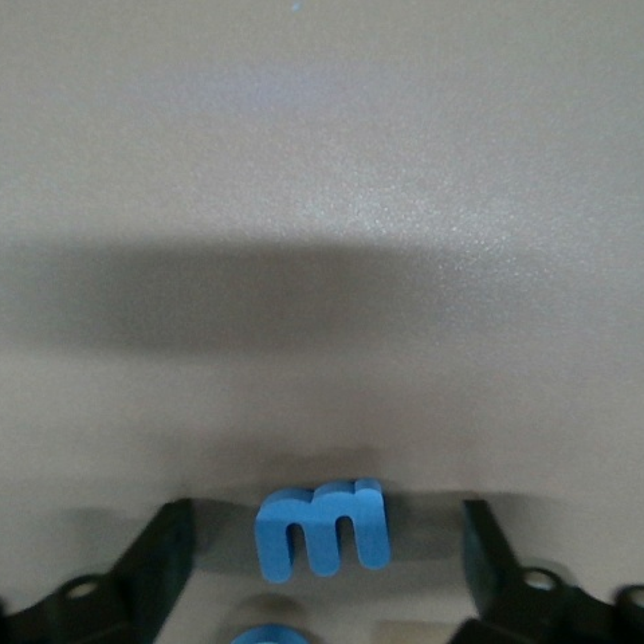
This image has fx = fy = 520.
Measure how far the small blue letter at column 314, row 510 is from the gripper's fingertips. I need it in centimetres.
about 2.4 cm
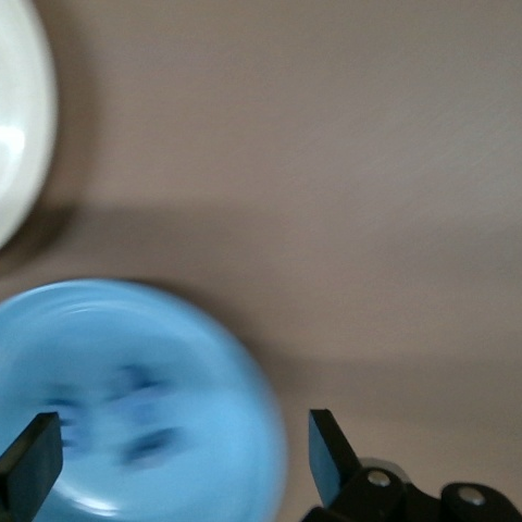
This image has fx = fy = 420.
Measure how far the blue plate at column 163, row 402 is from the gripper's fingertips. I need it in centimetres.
about 8.6 cm
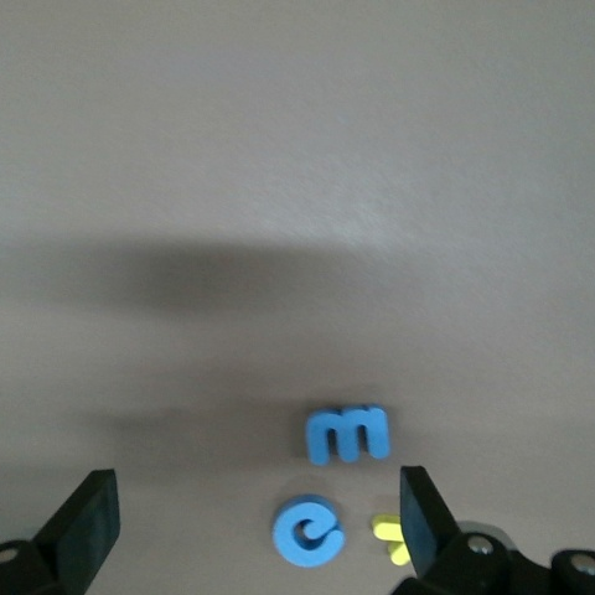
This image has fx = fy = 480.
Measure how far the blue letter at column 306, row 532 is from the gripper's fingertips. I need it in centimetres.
about 7.9 cm
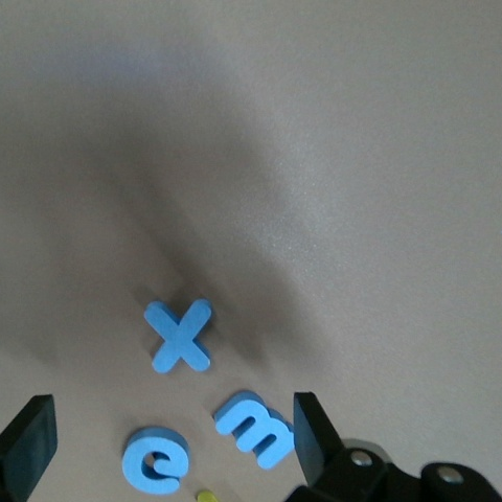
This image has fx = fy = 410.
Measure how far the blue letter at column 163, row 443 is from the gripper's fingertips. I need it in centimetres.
about 3.8 cm
